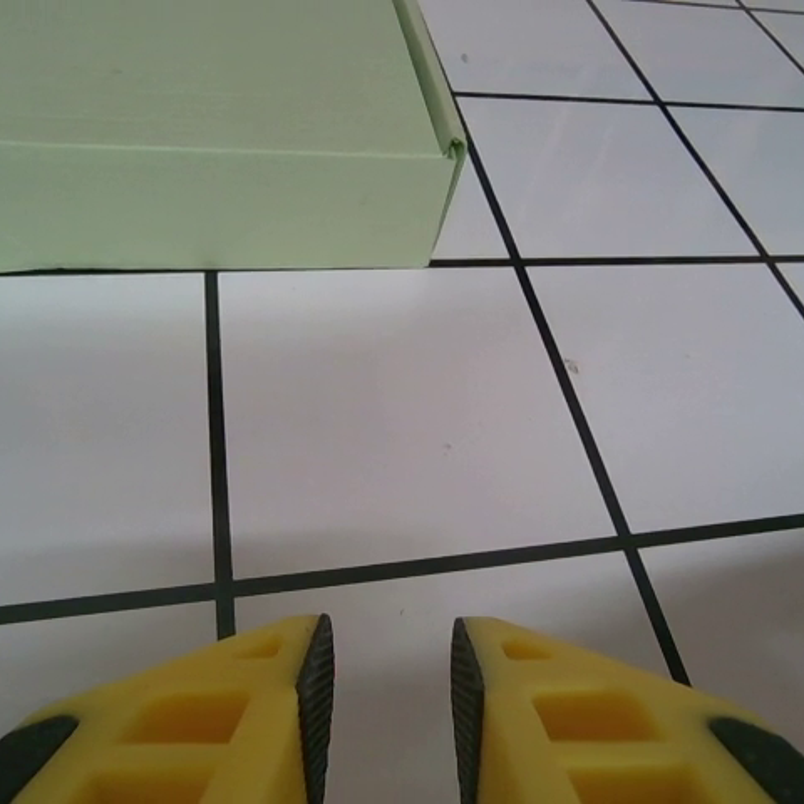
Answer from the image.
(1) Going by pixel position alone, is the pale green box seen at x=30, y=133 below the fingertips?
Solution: No.
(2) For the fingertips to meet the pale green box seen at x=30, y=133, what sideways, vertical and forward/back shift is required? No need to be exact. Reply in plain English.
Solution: 9 centimeters to the left, 6 centimeters up and 11 centimeters forward from the fingertips.
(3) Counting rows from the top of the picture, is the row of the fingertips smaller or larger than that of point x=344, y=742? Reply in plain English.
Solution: The row number is smaller for the fingertips.
